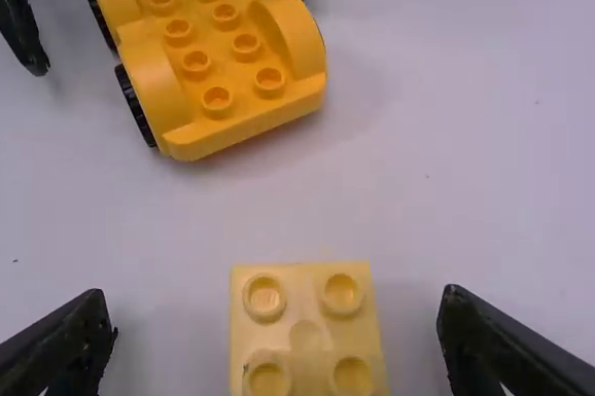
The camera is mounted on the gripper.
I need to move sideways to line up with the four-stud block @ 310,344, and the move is 0.007 m right.
